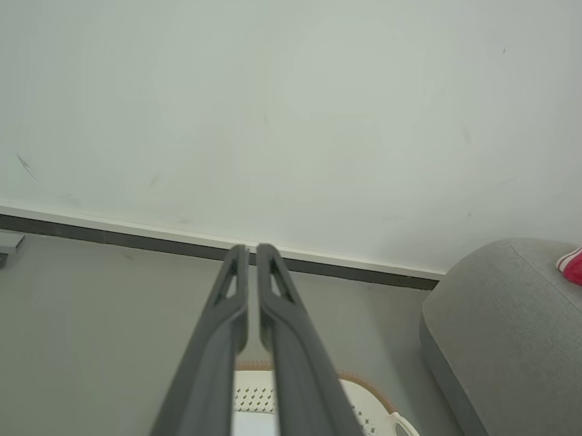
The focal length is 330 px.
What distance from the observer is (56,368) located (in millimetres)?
473

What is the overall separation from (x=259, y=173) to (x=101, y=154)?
329mm

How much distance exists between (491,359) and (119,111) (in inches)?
30.41

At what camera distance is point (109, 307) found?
1.968ft

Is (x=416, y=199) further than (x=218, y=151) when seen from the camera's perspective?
Yes

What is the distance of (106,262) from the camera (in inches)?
27.08

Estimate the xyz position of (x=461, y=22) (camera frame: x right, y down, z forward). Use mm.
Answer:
(298, -344, 615)

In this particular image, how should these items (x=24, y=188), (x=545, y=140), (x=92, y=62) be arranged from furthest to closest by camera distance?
1. (x=545, y=140)
2. (x=24, y=188)
3. (x=92, y=62)

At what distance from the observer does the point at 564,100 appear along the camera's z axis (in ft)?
2.400

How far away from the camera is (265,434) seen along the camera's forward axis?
17.86 inches

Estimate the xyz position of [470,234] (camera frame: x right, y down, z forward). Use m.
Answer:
(0.459, 0.044, 0.902)

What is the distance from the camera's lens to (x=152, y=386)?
20.05 inches

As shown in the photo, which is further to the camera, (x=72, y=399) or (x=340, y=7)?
(x=340, y=7)

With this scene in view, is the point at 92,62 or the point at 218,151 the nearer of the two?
the point at 92,62

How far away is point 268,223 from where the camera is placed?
0.785 meters

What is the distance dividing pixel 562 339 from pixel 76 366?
72.9cm

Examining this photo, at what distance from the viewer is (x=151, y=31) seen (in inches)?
20.87

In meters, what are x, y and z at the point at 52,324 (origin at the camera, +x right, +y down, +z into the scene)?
(-0.431, 0.194, 0.529)

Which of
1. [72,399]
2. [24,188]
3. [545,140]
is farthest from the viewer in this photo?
[545,140]

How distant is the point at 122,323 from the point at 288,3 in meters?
0.644

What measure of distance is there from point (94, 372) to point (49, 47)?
1.844 feet

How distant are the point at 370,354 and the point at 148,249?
0.566 metres

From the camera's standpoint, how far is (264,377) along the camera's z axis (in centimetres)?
45.3
